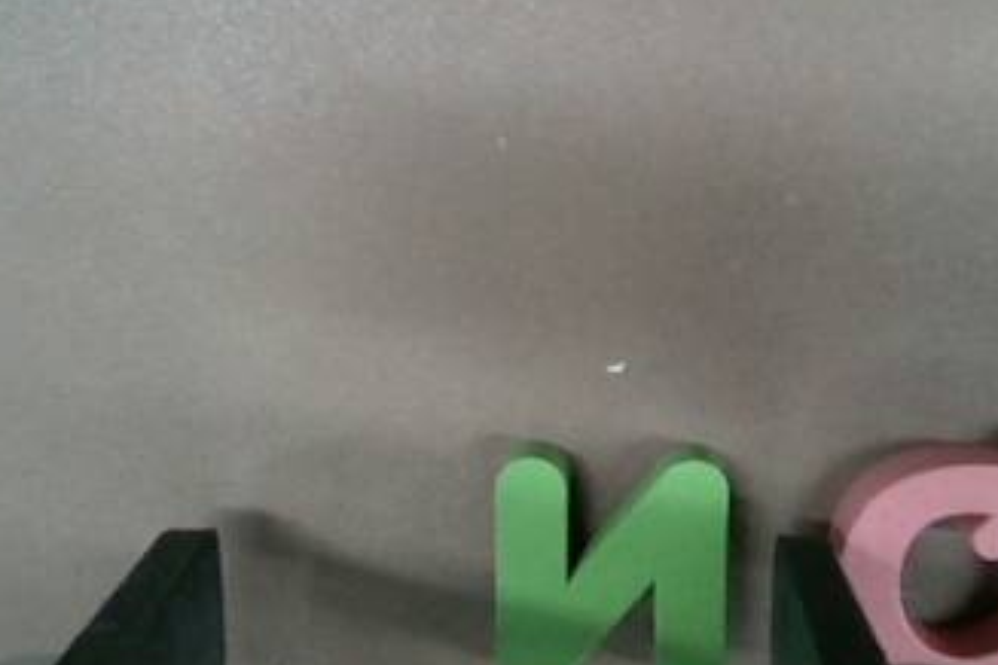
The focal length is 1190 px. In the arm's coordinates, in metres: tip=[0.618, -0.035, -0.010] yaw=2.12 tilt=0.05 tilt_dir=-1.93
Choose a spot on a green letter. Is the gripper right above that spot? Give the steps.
Green letter: at (663, 544)
Where the gripper would land: (494, 621)
Offset right in the image ≈ 0.024 m
Offset up in the image ≈ 0.014 m
Image right, in the arm's axes = (cos(yaw), sin(yaw)) = (cos(2.12), sin(2.12)) = (-0.522, 0.853)
Image up, in the arm's axes = (-sin(yaw), cos(yaw)) = (-0.853, -0.522)
Move = offset right · image right + offset up · image up = 0.024 · (-0.522, 0.853) + 0.014 · (-0.853, -0.522) = (-0.024, 0.013) m
Target = tip + move = (0.618, -0.035) + (-0.024, 0.013) = (0.594, -0.022) m
Distance to move = √((-0.024)² + 0.013²) = 0.027 m
Lined up (within 0.02 m)? 0.027 ≥ 0.02, so no
